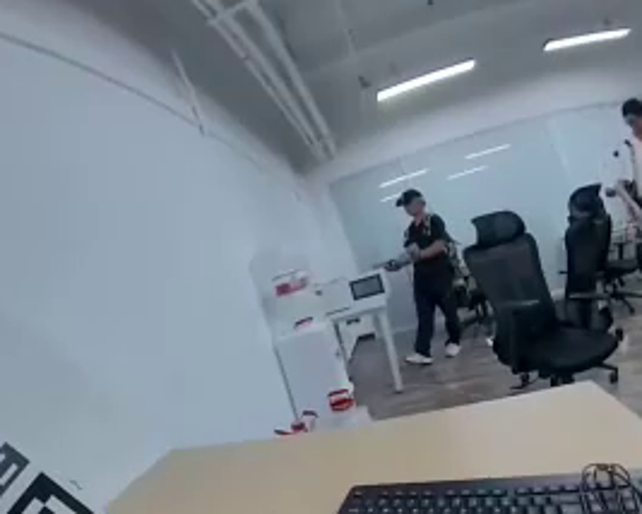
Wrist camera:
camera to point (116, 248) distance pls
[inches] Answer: Close to 37.9in.
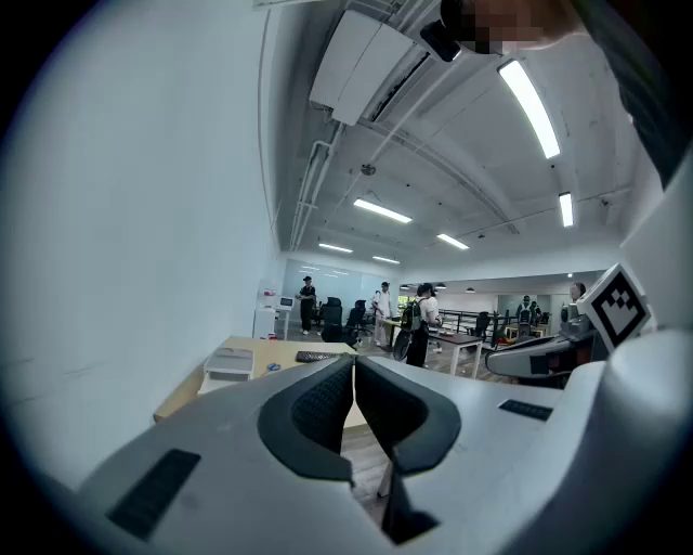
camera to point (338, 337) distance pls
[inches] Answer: Close to 110.9in.
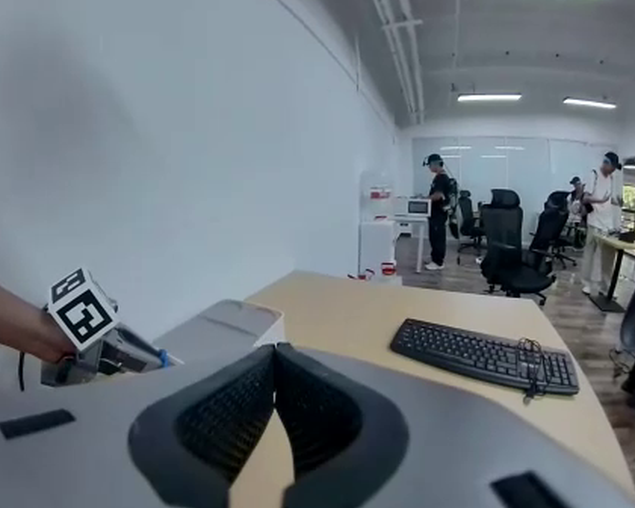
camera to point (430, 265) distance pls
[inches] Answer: Close to 127.5in.
